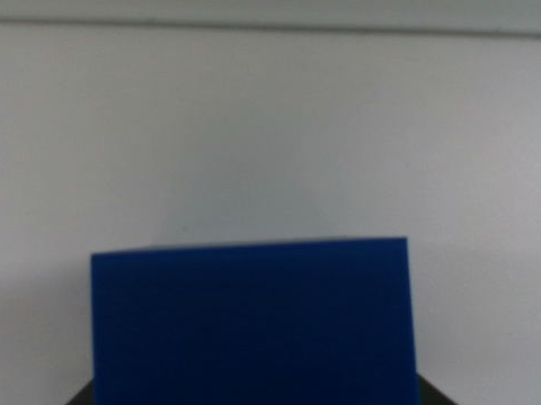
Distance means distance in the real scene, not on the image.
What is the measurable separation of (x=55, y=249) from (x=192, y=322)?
0.232ft

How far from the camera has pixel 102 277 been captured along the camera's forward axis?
111 mm

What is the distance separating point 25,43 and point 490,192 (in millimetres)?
155

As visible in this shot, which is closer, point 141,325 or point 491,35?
point 141,325

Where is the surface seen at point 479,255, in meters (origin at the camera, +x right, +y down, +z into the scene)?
(0.066, 0.017, 0.161)

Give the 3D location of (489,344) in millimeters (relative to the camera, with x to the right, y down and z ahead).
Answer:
(68, 44, 158)

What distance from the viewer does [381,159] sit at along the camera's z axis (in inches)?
6.26

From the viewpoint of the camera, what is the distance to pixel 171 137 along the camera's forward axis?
158 millimetres

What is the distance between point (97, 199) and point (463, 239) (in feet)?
0.378

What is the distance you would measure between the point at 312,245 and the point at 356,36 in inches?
3.13

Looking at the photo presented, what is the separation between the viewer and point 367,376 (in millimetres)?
111

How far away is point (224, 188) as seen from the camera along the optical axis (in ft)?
0.509

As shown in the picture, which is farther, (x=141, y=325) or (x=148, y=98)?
(x=148, y=98)

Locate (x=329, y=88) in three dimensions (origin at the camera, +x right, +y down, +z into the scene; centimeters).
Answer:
(1.8, -3.6, 15.9)

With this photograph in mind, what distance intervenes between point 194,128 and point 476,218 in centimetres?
9.3

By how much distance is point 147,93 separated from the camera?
6.27 inches

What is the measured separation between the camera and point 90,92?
0.161m

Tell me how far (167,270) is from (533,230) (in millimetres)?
118

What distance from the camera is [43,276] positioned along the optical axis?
158mm

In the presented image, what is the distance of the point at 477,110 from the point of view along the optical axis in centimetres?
16.4

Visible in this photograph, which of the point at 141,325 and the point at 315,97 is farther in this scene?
the point at 315,97
